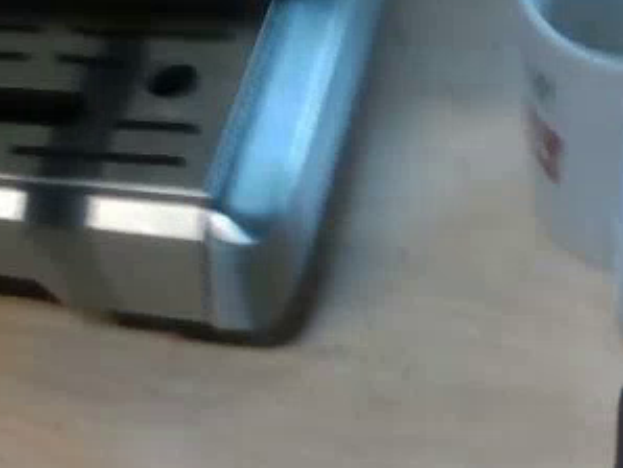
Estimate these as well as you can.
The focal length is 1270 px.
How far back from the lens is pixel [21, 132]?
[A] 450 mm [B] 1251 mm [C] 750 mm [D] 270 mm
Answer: A
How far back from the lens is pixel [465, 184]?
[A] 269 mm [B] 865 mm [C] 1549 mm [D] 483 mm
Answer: D
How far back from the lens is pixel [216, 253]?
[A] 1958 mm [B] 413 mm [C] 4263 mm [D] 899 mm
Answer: B
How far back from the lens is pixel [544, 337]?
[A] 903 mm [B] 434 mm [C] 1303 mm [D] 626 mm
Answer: B
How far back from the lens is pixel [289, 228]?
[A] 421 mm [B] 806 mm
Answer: A
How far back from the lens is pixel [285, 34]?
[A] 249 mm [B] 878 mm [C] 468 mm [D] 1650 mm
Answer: C
